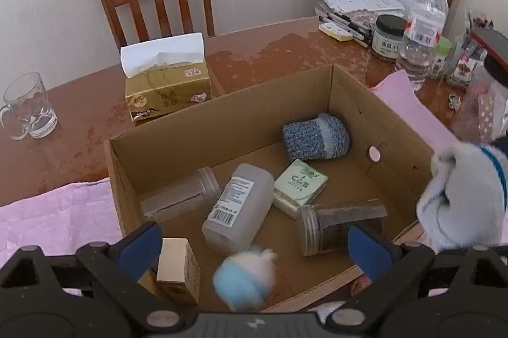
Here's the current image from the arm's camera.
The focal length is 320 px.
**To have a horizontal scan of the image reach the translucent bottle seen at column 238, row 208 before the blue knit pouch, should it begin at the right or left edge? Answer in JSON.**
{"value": "left"}

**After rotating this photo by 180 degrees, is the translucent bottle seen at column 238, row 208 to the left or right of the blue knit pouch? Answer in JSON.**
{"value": "right"}

